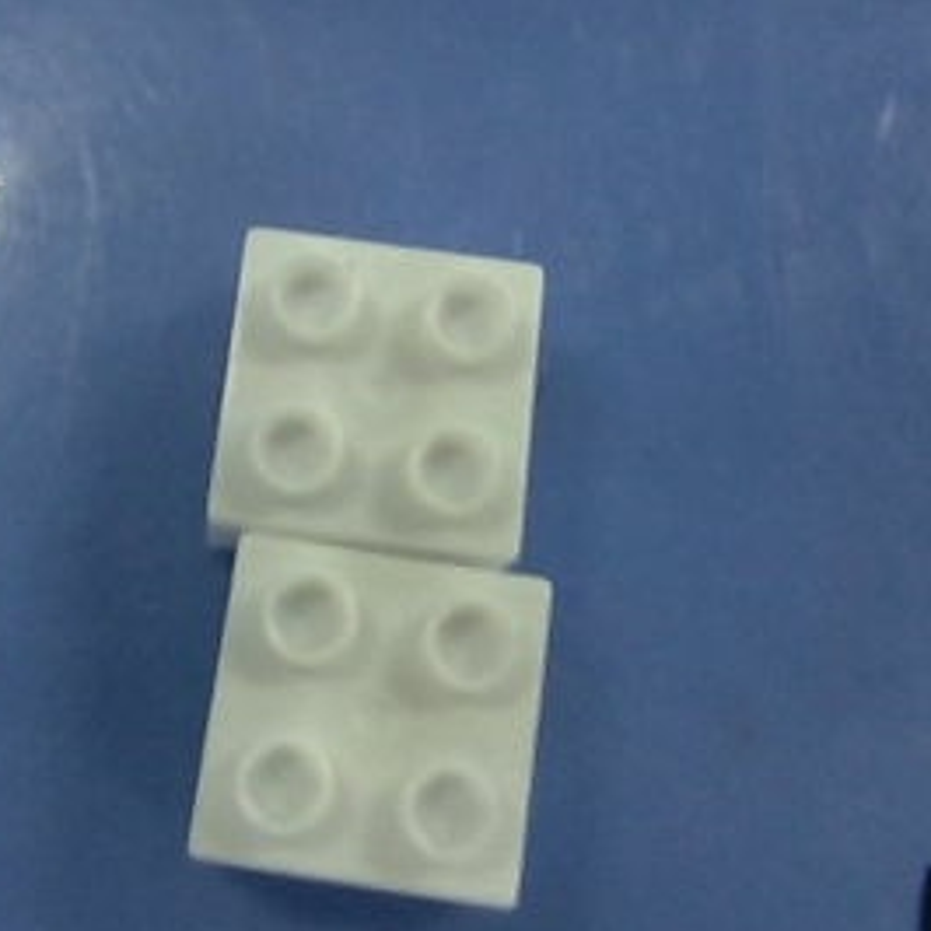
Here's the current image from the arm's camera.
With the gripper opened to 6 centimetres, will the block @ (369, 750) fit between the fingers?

yes

